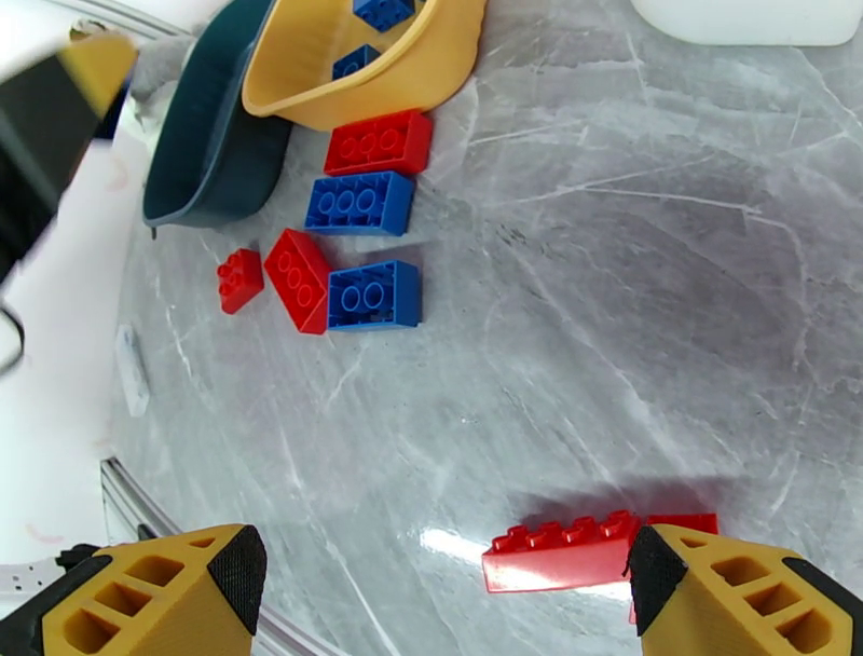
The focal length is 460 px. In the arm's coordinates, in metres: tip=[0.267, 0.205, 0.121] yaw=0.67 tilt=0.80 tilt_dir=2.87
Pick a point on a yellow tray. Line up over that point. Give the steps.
Yellow tray: at (432, 60)
Spot straight below the gripper: (585, 472)
Error right in the picture ~ -0.050 m
Error up in the picture ~ 0.201 m
Picture right, in the arm's axes = (cos(yaw), sin(yaw)) = (cos(0.67), sin(0.67)) = (0.784, 0.621)
Picture up, in the arm's axes = (-sin(yaw), cos(yaw)) = (-0.621, 0.784)
Move = error right * picture right + error up * picture up = -0.050 * (0.784, 0.621) + 0.201 * (-0.621, 0.784) = (-0.164, 0.127) m
Goal = tip + move = (0.267, 0.205) + (-0.164, 0.127) = (0.103, 0.332) m
Length of the move = sqrt((-0.164)**2 + 0.127**2) = 0.207 m
Already lined up (within 0.02 m)? 0.207 >= 0.02, so no
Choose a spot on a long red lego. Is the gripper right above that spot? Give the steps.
Long red lego: at (561, 551)
Spot straight below the gripper: (585, 472)
Error right in the picture ~ 0.000 m
Error up in the picture ~ -0.026 m
Picture right, in the arm's axes = (cos(yaw), sin(yaw)) = (cos(0.67), sin(0.67)) = (0.784, 0.621)
Picture up, in the arm's axes = (-sin(yaw), cos(yaw)) = (-0.621, 0.784)
Move = error right * picture right + error up * picture up = 0.000 * (0.784, 0.621) + (-0.026) * (-0.621, 0.784) = (0.016, -0.020) m
Goal = tip + move = (0.267, 0.205) + (0.016, -0.020) = (0.283, 0.185) m
Length of the move = sqrt(0.016**2 + (-0.020)**2) = 0.026 m
Lined up (within 0.02 m)? 0.026 >= 0.02, so no
